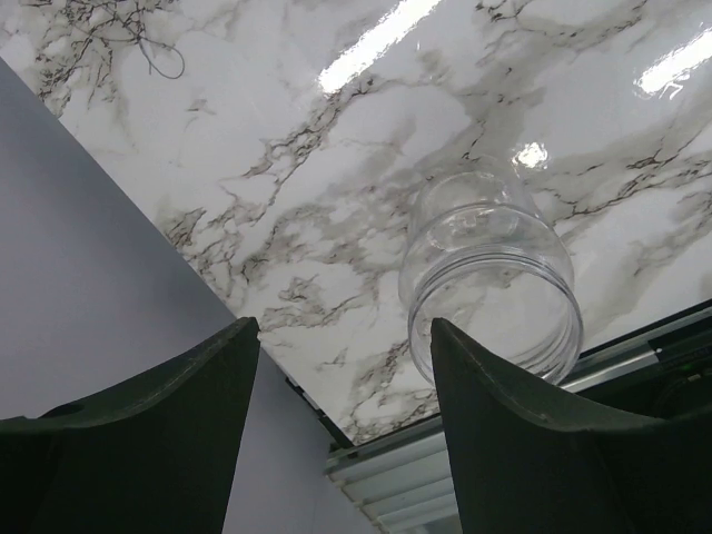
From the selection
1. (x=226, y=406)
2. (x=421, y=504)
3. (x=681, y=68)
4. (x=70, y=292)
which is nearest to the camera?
(x=226, y=406)

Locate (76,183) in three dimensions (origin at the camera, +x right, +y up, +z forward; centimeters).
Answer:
(-19.3, 6.1, 29.4)

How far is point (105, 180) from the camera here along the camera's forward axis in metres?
0.292

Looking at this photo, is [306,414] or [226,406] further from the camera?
[306,414]

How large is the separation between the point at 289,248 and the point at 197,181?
0.075m

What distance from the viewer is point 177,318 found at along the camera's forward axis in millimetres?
326

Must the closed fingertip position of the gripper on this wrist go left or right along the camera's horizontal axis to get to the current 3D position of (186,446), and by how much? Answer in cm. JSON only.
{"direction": "left", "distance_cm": 3.0}

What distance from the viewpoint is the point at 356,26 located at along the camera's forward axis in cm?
23.2

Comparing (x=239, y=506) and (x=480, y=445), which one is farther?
(x=239, y=506)

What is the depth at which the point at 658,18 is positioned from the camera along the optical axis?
0.209 meters

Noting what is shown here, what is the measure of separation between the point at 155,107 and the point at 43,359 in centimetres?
16.3

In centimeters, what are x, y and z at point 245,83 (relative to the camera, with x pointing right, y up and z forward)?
(-6.7, 11.1, 25.5)

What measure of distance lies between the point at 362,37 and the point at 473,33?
5.9 centimetres

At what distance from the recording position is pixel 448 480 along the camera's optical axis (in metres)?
0.374

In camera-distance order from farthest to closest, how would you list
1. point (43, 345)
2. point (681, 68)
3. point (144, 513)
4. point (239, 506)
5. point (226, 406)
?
point (239, 506)
point (43, 345)
point (681, 68)
point (226, 406)
point (144, 513)

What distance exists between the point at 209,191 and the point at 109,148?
7.3cm

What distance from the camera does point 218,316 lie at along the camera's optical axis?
1.115ft

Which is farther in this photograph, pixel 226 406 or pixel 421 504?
pixel 421 504

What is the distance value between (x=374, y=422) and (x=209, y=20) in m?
0.305

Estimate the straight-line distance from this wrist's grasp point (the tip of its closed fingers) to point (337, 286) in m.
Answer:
0.158

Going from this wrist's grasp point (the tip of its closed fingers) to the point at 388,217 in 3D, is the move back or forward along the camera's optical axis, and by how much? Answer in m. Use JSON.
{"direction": "forward", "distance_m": 0.128}

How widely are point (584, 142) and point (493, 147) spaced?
0.049m

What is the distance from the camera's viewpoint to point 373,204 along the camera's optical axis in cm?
27.5

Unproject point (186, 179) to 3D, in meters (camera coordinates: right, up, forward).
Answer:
(-0.115, 0.062, 0.289)

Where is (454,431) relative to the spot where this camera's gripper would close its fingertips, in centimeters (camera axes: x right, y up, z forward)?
(3.1, -2.3, -3.5)

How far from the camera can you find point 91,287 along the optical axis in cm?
28.4

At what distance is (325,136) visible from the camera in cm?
26.1
